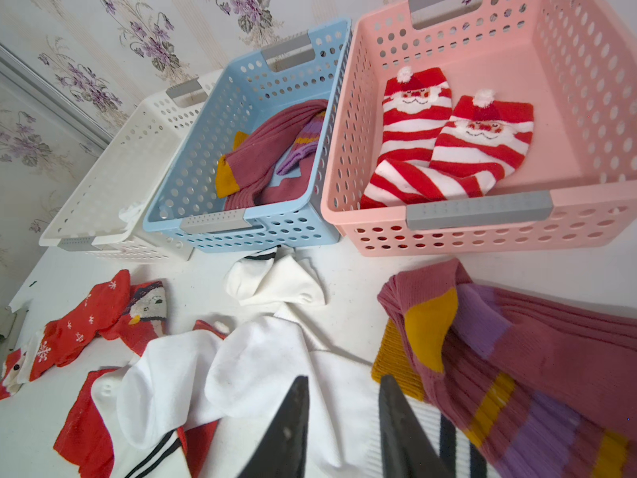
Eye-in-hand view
How far must you still advance to be level with the pink basket at (614, 155)?
about 13.4 cm
How should I move — left/right, up/down — so the gripper aims at the pink basket at (614, 155)?
right by 19.4 cm / up by 5.2 cm
